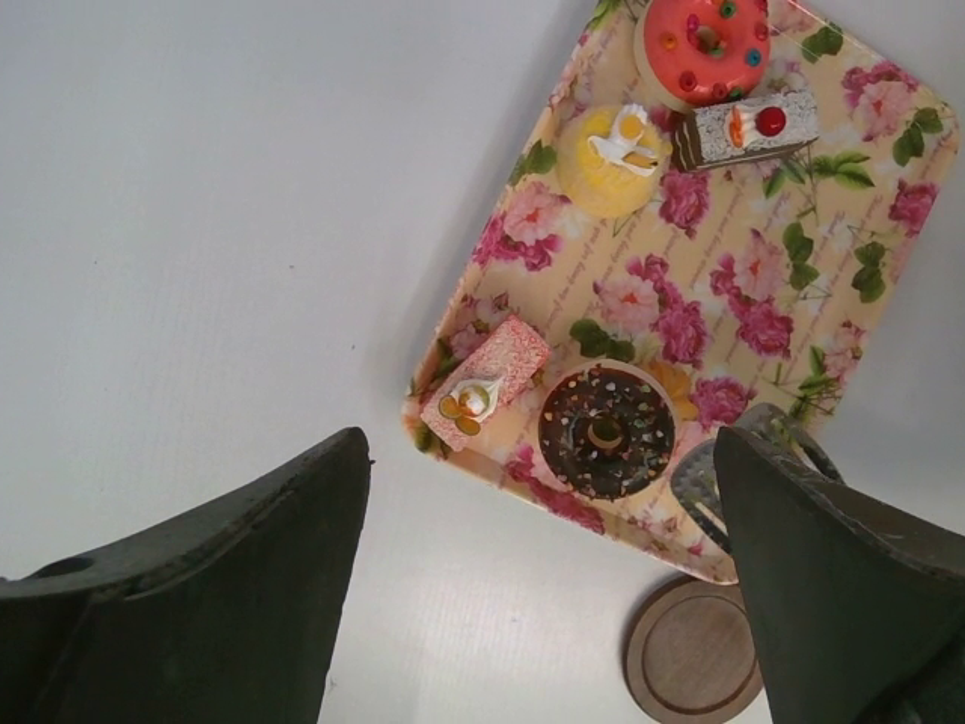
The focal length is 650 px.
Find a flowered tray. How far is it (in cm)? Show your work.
Position in the image: (721, 290)
Edge pixels: (509, 179), (861, 349)
Size in pixels = sqrt((861 - 509)^2 + (349 - 179)^2) = 391 px
True size: about 21.4 cm
Depth = focal length * true size / size in pixels = 650 * 21.4 / 391 = 35.6 cm
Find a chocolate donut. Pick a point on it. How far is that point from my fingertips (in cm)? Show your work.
Where the fingertips would meet: pixel (542, 442), depth: about 14.9 cm
Chocolate donut: pixel (605, 426), depth: about 30.7 cm
Ahead = object depth - fingertip depth = 30.7 - 14.9 = 15.8 cm
Right of the fingertips: about 2.8 cm
Down from the fingertips: about 1.1 cm
Total distance = sqrt(ahead^2 + right^2 + down^2) = sqrt(15.8^2 + 2.8^2 + 1.1^2) = 16.1 cm
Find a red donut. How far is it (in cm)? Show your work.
Position in the image: (703, 44)
Edge pixels: (637, 55), (768, 55)
Size in pixels = 768 - 637 = 131 px
True size: about 6.3 cm
Depth = focal length * true size / size in pixels = 650 * 6.3 / 131 = 31.3 cm
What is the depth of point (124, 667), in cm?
6.2
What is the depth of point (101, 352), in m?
0.30
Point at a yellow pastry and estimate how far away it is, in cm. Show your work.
Position in the image: (614, 150)
Edge pixels: (565, 194), (655, 128)
Size in pixels = sqrt((655 - 565)^2 + (194 - 128)^2) = 112 px
True size: about 5.3 cm
Depth = focal length * true size / size in pixels = 650 * 5.3 / 112 = 30.8 cm
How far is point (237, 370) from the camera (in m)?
0.31
